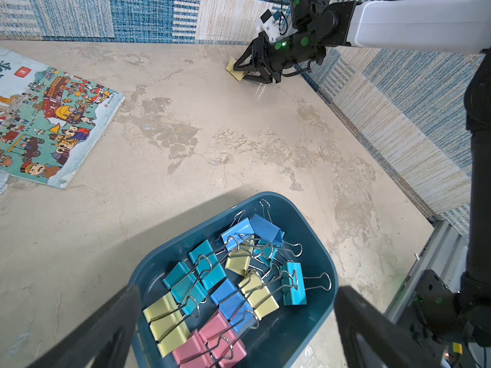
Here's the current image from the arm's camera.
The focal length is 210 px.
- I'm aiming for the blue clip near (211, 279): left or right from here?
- Left.
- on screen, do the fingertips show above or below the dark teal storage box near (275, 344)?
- Above.
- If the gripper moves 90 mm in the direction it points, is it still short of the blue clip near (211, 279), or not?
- Yes.
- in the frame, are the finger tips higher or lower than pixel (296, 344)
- Higher.
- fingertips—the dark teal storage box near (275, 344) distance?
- 20.7 cm.
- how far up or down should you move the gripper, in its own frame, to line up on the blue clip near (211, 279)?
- 14.1 cm down.
